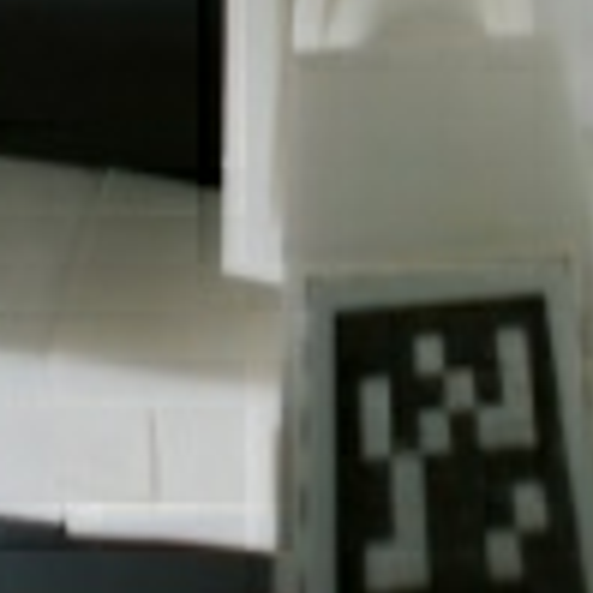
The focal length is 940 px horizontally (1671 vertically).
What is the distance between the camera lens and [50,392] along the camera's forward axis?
0.156 m

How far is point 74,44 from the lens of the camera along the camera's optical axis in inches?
6.60

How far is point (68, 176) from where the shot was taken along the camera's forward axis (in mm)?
175

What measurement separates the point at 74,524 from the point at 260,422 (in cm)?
3.4

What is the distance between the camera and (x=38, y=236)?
6.61 inches

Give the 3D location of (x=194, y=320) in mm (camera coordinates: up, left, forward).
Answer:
(-2, 16, 157)

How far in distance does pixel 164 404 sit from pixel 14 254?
3.2 centimetres

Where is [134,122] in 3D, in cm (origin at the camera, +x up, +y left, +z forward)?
(1.7, 2.9, 17.2)

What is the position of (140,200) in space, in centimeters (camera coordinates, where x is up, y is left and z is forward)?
(1.0, 2.7, 17.2)

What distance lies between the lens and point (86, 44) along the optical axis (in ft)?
0.549

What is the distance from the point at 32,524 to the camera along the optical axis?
8.33 inches

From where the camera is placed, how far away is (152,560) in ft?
0.693

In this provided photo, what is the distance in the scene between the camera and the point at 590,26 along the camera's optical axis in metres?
0.151

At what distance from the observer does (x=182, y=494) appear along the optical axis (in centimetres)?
16.0

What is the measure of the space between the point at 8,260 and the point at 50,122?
17 mm
